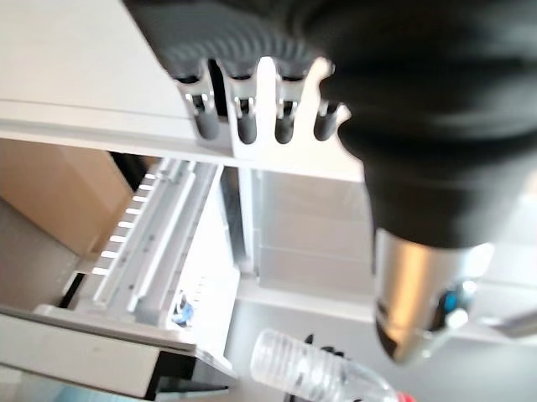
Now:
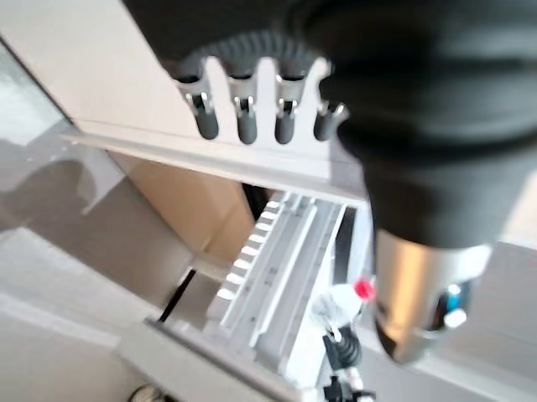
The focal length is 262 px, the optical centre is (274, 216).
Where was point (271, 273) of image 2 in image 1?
[149, 240]
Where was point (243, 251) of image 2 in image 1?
[119, 225]
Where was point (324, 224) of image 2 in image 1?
[202, 189]
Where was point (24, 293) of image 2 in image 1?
out of view
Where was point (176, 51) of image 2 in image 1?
on the gripper
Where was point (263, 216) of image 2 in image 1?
[141, 188]
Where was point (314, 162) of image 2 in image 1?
[176, 124]
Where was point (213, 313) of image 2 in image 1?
[85, 291]
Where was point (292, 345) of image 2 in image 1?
[172, 299]
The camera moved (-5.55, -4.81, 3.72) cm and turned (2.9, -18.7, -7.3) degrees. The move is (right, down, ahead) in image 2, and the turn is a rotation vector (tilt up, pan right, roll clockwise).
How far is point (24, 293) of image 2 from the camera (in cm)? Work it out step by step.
Match in image 1: out of view, so can't triangulate
Depth ≈ 73.6 cm
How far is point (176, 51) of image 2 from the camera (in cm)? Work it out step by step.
Match in image 1: it moves with the camera, so can't triangulate
Depth ≈ 7.8 cm
